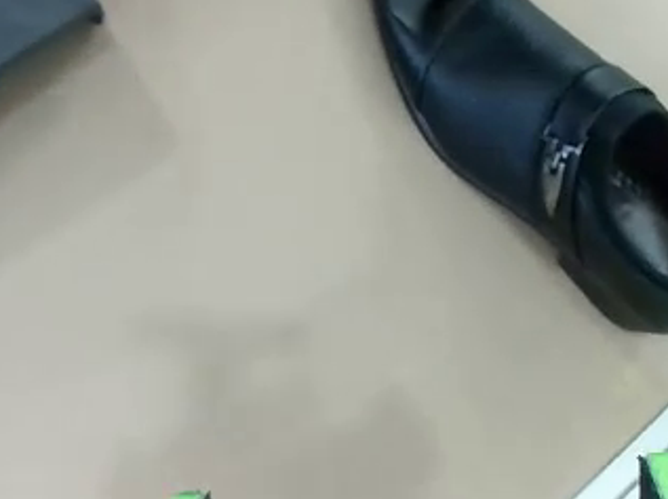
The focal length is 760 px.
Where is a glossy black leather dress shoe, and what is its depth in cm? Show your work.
Pixel: (553, 131)
Edge pixels: (496, 196), (616, 69)
Apparent span = sqrt((616 - 496)**2 + (196 - 69)**2) = 175 px
Real span ~ 9.1 cm
Distance = focal length * real span / apparent span = 760 * 9.1 / 175 = 39.5 cm
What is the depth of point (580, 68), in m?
0.367
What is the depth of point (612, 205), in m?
0.359
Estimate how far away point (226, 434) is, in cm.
37.6
